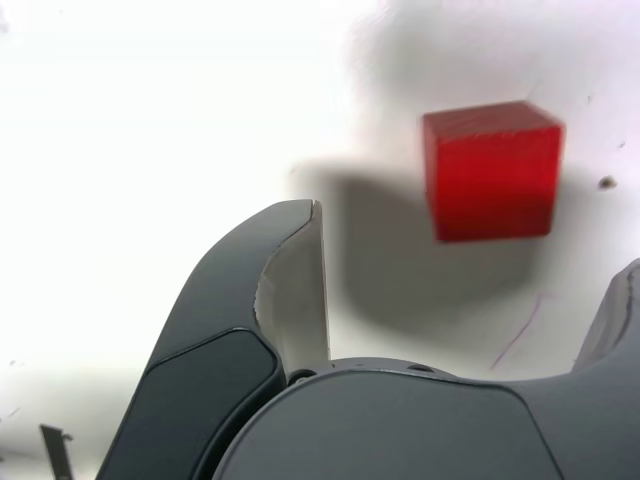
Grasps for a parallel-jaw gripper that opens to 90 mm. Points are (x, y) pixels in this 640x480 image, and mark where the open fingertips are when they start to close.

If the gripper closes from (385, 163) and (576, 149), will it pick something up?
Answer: Yes

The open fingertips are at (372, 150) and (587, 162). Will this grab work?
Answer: Yes

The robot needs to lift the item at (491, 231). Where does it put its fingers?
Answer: [[369, 170], [591, 162]]

